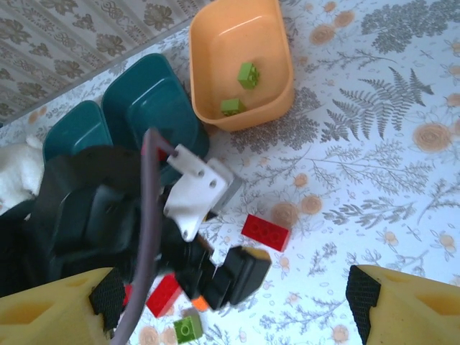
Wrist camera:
If the wrist rolled 180 degrees so the camera is upside down, would the white plush dog show up to the right or left of the glossy square green lego at (248, 75)? -> right
Answer true or false: the white plush dog is to the left of the green brick at (189, 330). -> true
Starting at the camera, which would the arm touch after the shorter straight move, the white plush dog or the green brick at (189, 330)? -> the green brick
